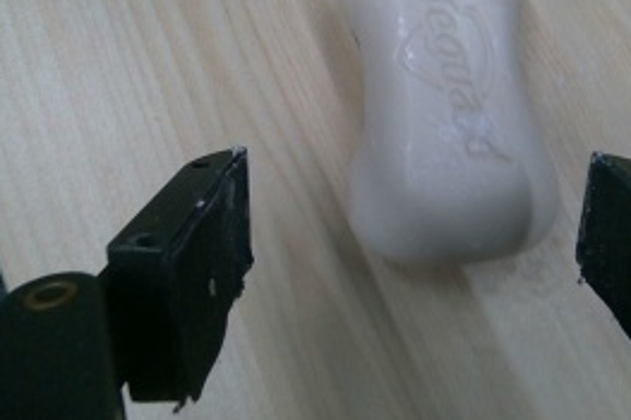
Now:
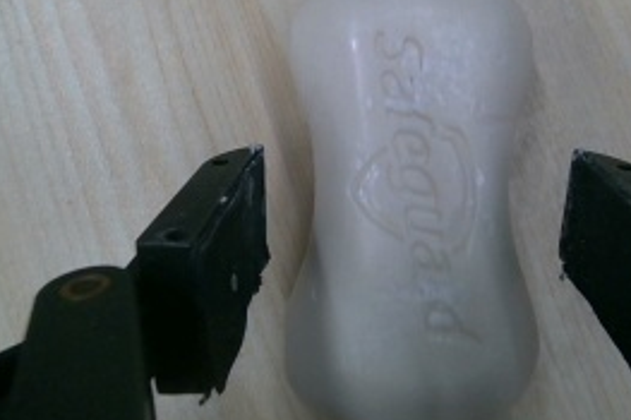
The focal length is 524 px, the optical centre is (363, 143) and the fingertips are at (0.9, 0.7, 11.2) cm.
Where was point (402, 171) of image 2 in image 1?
[435, 40]
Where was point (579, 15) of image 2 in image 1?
out of view
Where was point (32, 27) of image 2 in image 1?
out of view
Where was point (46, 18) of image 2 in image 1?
out of view
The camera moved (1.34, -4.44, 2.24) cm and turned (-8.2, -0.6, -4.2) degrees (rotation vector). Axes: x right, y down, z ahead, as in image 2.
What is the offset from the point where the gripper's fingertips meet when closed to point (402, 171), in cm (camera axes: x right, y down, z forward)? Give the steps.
Same point in image 1: (435, 40)
Lens distortion: small
With the camera's turn undone = (435, 40) rotated by (8.2, 0.6, 4.2) degrees = (454, -35)
Shift in y = -35 - 171 = -206 px
Pixels from centre = -35 - 143 = -178 px
Depth = (focal length × move down - pixels from centre × move ahead) / shift = (524 × (-4.44) - (-178) × 2.24) / (-206) = (-2326.56 - (-398.72)) / (-206) = -1927.84 / (-206) = 9.4 cm
Right of the camera = (x - centre x) × depth / focal length = (402 - 363) × 9.4 / 524 = 0.7 cm
Down from the camera = (y - centre y) × depth / focal length = (171 - 143) × 9.4 / 524 = 0.5 cm
From the fingertips = (right, down, depth) - fingertips = (0.7, 0.5, 9.4) - (0.9, 0.7, 11.2) = (-0.2, -0.2, -1.8) cm
If I closed now, would that point be between the fingertips? yes
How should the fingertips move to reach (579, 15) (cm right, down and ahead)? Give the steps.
Same point in image 1: out of view, so can't triangulate
Depth ≈ 13.3 cm
Right of the camera = (x - centre x) × depth / focal length = (579 - 363) × 13.3 / 524 = 5.5 cm
Down from the camera = (y - centre y) × depth / focal length = (15 - 143) × 13.3 / 524 = -3.2 cm
From the fingertips = (right, down, depth) - fingertips = (5.5, -3.2, 13.3) - (0.9, 0.7, 11.2) = (4.6, -3.9, 2.1) cm
If I closed now, would that point be between the fingertips? no
